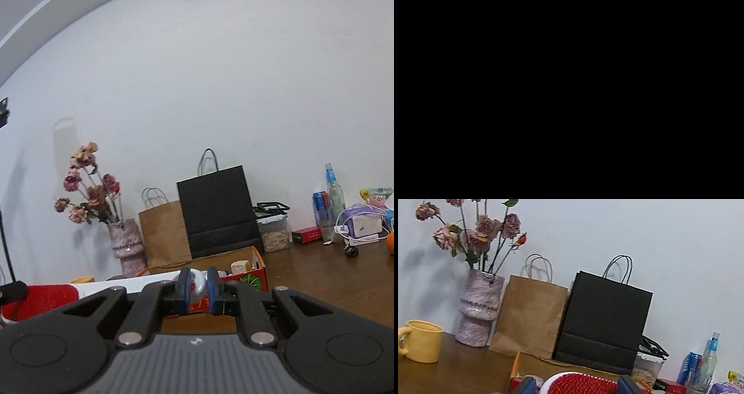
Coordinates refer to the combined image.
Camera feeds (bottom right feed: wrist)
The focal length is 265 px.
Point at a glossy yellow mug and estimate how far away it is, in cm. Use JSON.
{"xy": [420, 342], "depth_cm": 50.9}
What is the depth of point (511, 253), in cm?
89.9
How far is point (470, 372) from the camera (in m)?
0.570
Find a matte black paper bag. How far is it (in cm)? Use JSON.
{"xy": [605, 322], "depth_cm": 83.2}
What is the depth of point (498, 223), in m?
0.705
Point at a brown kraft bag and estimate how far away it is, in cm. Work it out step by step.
Position in the image: (528, 319)
Endpoints: (502, 300), (561, 316)
Apparent size = sqrt((561 - 502)^2 + (316 - 300)^2) = 61 px
Actual size: about 20.9 cm
Distance from the camera = focal length * actual size / apparent size = 265 * 20.9 / 61 = 90.8 cm
